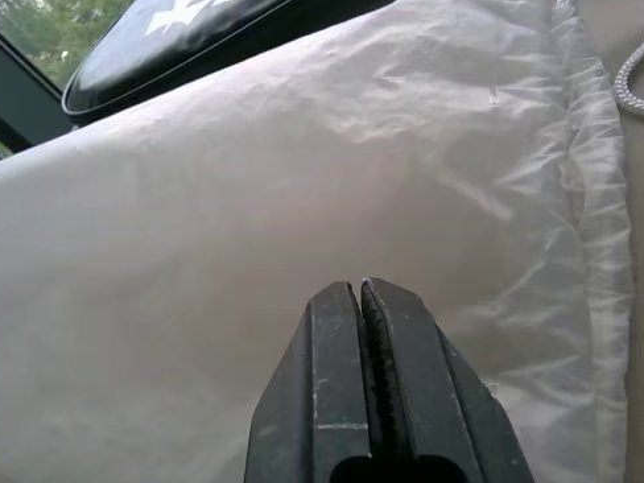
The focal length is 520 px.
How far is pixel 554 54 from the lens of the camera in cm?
14.7

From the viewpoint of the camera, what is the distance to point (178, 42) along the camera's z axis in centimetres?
27.5

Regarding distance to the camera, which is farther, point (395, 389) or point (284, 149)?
point (284, 149)

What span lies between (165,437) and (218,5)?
233 mm

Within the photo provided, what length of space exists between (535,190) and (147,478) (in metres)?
0.113

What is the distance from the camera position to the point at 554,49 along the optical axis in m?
0.149

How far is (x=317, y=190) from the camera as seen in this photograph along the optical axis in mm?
128

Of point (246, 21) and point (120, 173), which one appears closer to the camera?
point (120, 173)

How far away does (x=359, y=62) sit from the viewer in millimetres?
137

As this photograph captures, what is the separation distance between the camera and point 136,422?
12.7 cm

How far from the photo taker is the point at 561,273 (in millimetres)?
113

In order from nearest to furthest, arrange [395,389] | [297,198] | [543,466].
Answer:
[395,389] < [543,466] < [297,198]

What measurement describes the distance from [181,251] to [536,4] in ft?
0.410

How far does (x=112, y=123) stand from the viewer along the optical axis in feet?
0.535

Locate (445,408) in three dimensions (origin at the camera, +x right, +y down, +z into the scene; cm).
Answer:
(1.5, 2.1, 6.4)

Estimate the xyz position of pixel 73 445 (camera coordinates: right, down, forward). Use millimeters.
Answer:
(-64, 53, 129)

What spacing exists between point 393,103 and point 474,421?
89 millimetres

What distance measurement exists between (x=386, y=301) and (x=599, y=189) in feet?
0.229

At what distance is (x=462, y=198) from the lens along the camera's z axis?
120mm

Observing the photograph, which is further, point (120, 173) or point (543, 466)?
point (120, 173)

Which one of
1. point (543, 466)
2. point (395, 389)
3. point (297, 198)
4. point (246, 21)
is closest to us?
point (395, 389)

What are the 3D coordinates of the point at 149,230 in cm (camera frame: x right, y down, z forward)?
(-4.7, -0.3, 14.1)

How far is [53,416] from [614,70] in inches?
7.08
